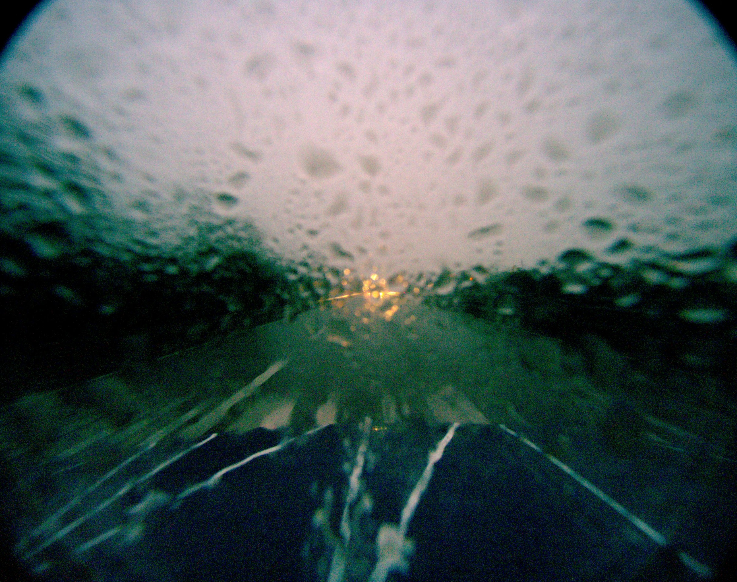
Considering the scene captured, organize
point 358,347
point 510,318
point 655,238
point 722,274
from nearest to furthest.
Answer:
point 655,238
point 358,347
point 510,318
point 722,274

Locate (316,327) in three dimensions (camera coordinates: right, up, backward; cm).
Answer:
(-259, -164, -1262)

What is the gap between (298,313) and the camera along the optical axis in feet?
74.9

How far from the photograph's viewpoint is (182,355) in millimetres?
7768

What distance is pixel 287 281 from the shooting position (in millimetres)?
32451

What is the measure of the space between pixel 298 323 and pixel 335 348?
7.58m

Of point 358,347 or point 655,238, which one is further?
point 358,347

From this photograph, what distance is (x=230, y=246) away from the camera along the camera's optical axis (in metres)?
21.5

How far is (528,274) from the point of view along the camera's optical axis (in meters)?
38.3

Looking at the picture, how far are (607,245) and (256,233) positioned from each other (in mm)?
23865

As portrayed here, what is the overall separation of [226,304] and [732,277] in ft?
108

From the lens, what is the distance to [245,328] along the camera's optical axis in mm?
13480

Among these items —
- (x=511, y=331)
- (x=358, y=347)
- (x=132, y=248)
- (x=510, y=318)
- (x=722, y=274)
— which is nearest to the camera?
(x=358, y=347)

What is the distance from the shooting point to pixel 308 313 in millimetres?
21362

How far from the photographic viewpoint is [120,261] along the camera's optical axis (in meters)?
24.4

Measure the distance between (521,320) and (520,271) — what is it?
3156 cm

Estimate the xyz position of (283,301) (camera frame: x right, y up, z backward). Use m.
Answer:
(-9.31, -0.86, -27.86)

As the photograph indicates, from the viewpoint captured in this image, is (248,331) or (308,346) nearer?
(308,346)

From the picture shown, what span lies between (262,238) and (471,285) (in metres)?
50.2

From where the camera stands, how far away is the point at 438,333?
9725 mm

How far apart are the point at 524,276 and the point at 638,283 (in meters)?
15.5

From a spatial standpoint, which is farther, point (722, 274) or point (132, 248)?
point (132, 248)

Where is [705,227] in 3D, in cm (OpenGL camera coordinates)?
(239, 47, -184)
